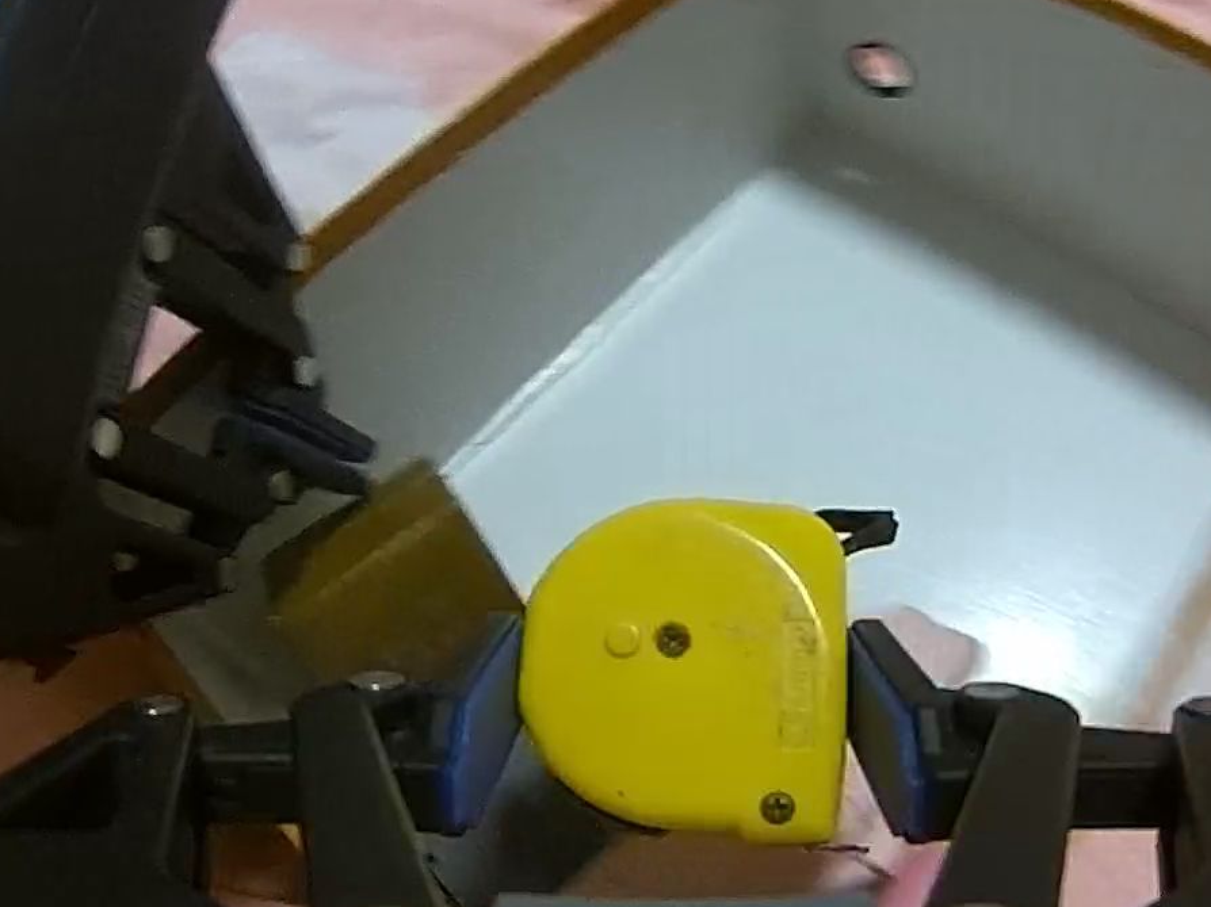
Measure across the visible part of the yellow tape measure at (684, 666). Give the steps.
True size ≈ 4.5 cm
Opposite edges: (674, 830), (695, 499)
Size in the image = sqrt((695 - 674)^2 + (830 - 499)^2) = 332 px
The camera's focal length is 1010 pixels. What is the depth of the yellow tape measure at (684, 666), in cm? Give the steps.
Distance = focal length * true size / size in the image = 1010 * 4.5 / 332 = 13.7 cm
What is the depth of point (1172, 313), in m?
0.333
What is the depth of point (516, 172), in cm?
28.5
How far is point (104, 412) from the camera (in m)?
0.166
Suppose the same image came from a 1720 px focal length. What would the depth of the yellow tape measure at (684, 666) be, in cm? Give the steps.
Distance = focal length * true size / size in the image = 1720 * 4.5 / 332 = 23.3 cm
